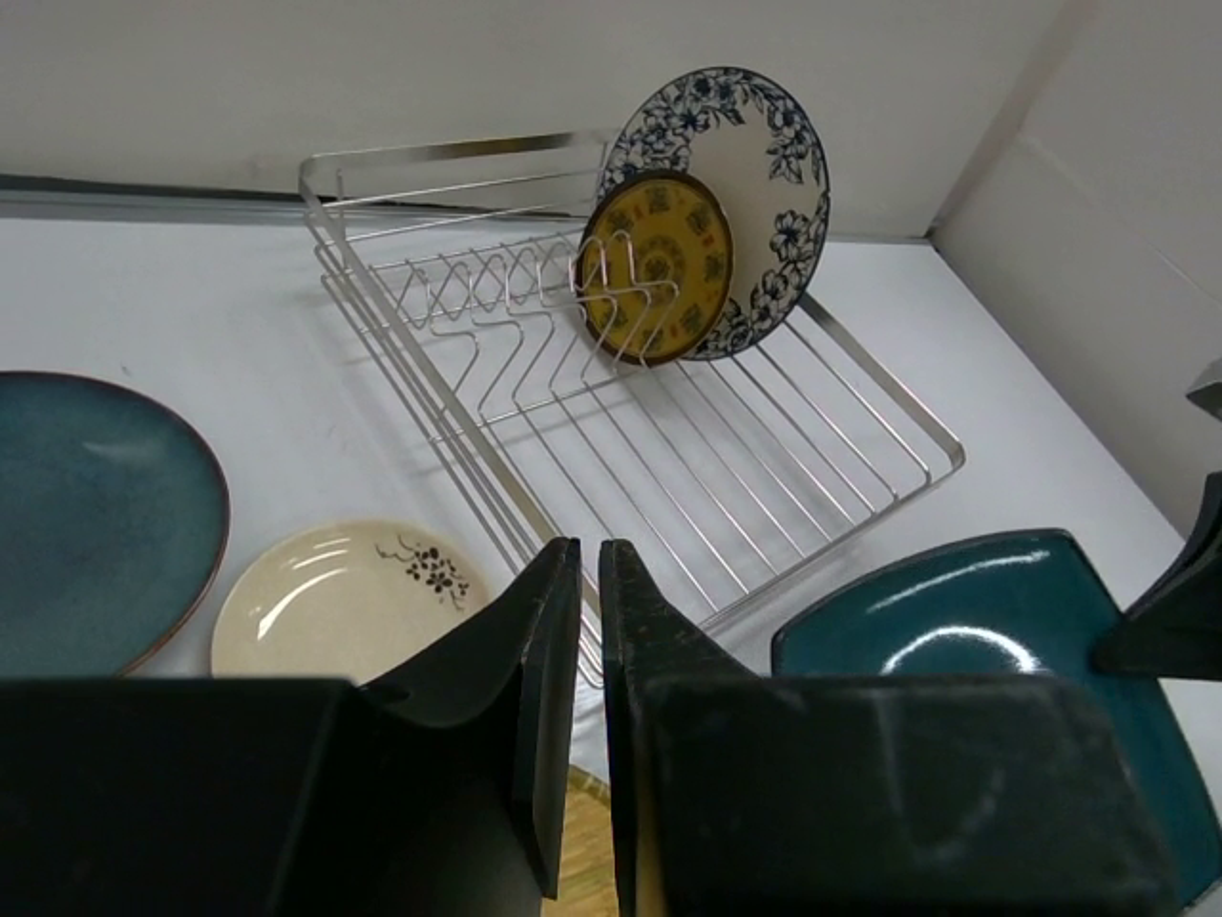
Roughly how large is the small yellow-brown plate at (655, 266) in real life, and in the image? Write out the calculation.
Actual size ~ 14.6 cm
Edge pixels: (634, 361), (675, 173)
Size in pixels = sqrt((675 - 634)**2 + (361 - 173)**2) = 192 px
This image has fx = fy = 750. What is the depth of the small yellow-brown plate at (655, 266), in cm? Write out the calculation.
Depth = focal length * actual size / size in pixels = 750 * 14.6 / 192 = 57.0 cm
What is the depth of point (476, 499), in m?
0.49
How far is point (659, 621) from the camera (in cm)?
9.7
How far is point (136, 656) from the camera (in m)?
0.36
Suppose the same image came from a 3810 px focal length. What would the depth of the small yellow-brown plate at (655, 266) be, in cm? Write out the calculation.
Depth = focal length * actual size / size in pixels = 3810 * 14.6 / 192 = 289.7 cm
